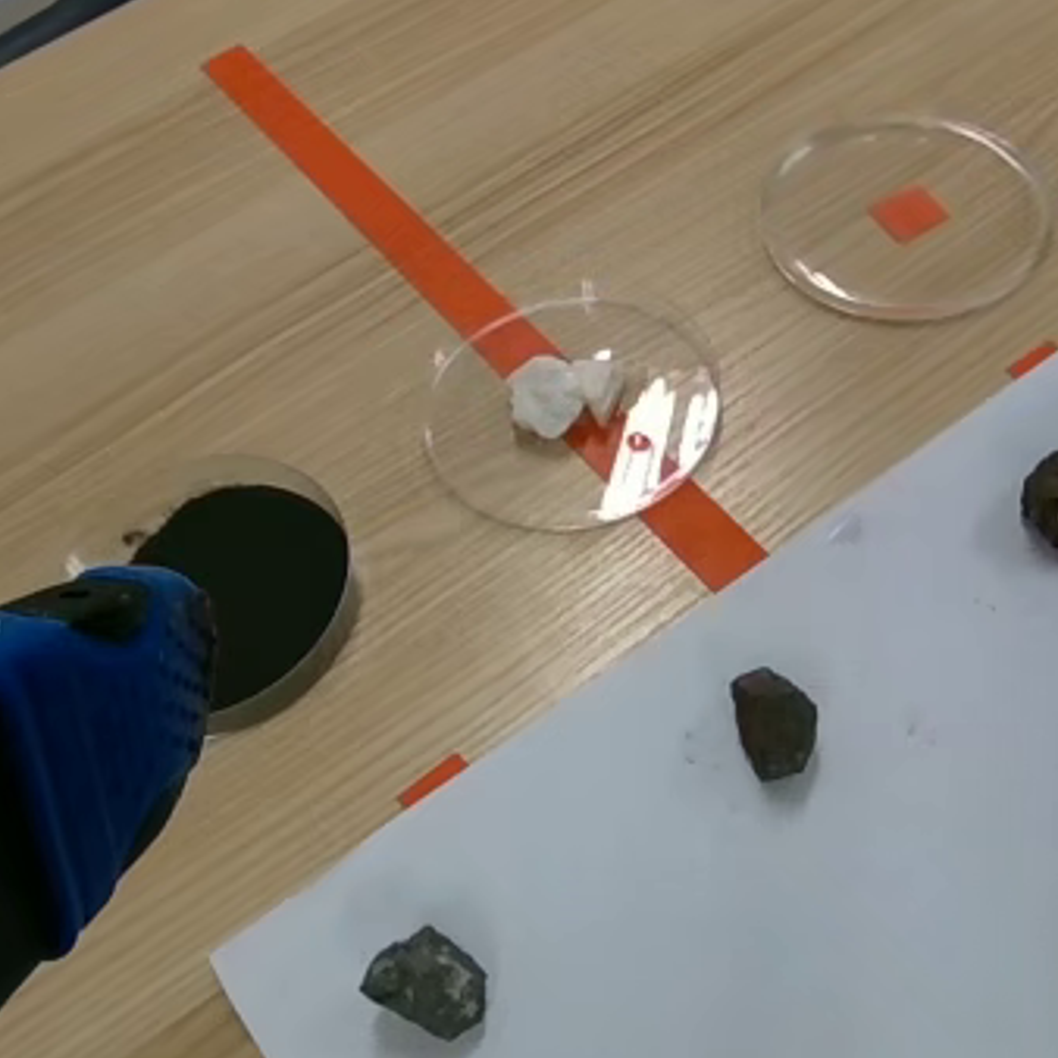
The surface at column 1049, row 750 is 0cm above the table.
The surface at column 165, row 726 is 20cm above the table.
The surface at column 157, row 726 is 20cm above the table.
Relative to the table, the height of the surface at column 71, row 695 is 21cm.
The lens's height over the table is 29cm.
